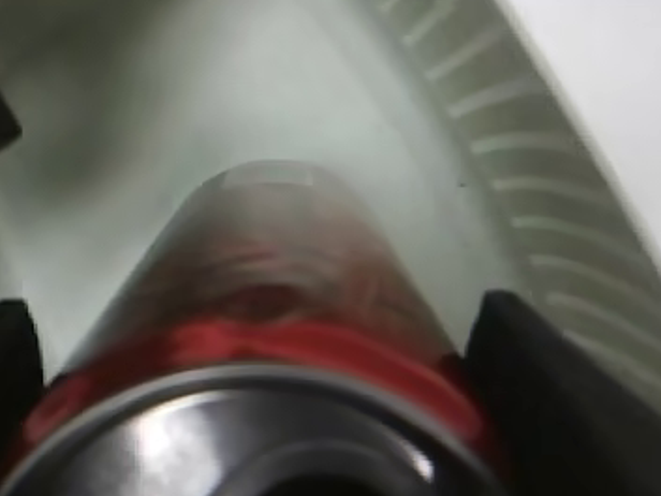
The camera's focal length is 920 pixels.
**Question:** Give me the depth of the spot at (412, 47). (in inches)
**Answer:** It's 11.2 in away.

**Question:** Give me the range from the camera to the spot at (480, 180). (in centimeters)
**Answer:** I'd say 29.2 cm.

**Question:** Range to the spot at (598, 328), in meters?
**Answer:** 0.300 m, roughly.

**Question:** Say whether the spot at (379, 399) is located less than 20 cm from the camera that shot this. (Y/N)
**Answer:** Y

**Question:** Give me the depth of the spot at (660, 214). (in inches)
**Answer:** Depth: 11.6 in.

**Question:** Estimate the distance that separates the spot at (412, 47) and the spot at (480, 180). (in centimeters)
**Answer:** It's about 4.7 cm.

